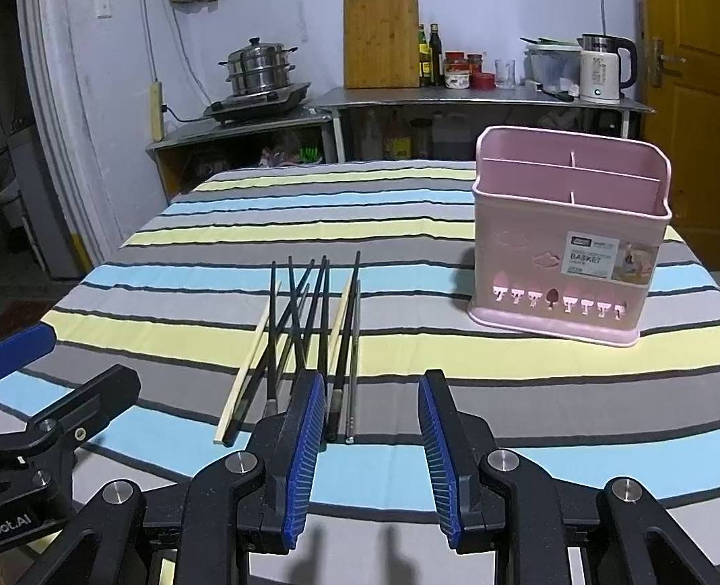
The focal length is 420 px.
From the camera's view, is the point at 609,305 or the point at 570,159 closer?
the point at 609,305

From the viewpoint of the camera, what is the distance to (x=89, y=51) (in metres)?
0.993

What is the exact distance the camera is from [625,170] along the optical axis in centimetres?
28.4

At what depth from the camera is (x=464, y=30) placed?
4.603 feet

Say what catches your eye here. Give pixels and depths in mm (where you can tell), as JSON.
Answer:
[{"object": "pink utensil basket", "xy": [568, 258], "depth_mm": 264}, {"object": "wooden cutting board", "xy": [380, 39], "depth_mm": 1441}, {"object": "steel steamer pot", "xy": [260, 65], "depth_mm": 1330}, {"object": "yellow door", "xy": [700, 29]}, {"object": "white kettle", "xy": [603, 69], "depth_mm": 1018}, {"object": "counter", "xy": [640, 432], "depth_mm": 210}]

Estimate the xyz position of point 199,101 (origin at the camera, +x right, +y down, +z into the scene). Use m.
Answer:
(-0.741, -0.864, 1.654)

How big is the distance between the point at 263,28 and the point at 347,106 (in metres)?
0.725

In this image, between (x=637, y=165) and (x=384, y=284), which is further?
(x=384, y=284)

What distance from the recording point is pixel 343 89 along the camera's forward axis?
155.1cm

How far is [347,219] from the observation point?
51.7 centimetres

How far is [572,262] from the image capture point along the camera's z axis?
0.265 metres

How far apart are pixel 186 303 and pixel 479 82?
4.735 feet

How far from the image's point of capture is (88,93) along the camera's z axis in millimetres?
1045

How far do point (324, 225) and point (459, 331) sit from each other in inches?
10.02

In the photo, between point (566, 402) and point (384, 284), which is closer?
point (566, 402)

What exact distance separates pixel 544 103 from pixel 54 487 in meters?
1.399

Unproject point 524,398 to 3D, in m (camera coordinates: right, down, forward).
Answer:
(0.108, 0.071, 0.253)

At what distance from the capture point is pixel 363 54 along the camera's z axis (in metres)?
1.496
